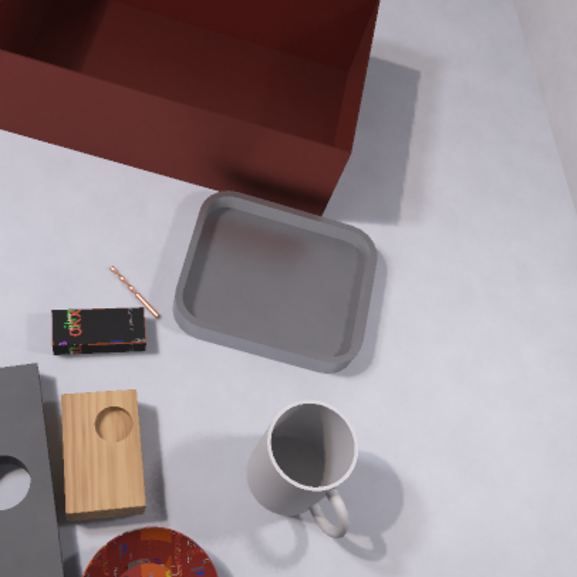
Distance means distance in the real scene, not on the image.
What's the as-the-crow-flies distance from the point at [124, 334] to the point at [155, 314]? 5 centimeters
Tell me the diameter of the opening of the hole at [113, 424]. 3 centimeters
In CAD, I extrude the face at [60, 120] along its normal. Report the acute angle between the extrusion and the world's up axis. 90 degrees
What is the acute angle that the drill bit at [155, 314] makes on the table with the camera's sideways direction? 45 degrees
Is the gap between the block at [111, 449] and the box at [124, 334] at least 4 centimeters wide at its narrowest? yes
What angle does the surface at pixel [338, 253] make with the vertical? 90 degrees
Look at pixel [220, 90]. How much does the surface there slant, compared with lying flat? 0 degrees
